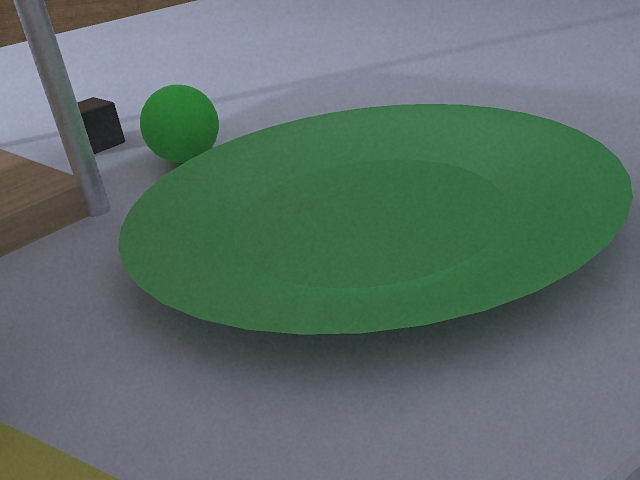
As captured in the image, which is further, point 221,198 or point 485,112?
point 485,112

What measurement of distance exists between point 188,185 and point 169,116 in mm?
55

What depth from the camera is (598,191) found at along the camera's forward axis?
8.94 inches

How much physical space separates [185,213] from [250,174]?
44 millimetres

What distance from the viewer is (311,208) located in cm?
27.1

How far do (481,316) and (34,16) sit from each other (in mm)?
205

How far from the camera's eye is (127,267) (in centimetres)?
22.3

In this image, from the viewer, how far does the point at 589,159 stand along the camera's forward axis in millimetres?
249

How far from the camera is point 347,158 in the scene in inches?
12.16

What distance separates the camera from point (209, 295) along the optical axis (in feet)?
0.67

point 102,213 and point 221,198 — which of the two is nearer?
point 221,198

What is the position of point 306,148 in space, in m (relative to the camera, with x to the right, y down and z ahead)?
(-0.006, -0.043, 0.314)

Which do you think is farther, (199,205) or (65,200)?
(65,200)

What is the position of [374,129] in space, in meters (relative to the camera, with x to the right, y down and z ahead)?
(0.026, -0.053, 0.320)

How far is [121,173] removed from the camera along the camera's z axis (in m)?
0.35

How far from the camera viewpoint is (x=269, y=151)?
0.31 m

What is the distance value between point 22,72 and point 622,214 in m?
0.58

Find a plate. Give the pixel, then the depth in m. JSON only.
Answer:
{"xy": [375, 219], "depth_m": 0.255}
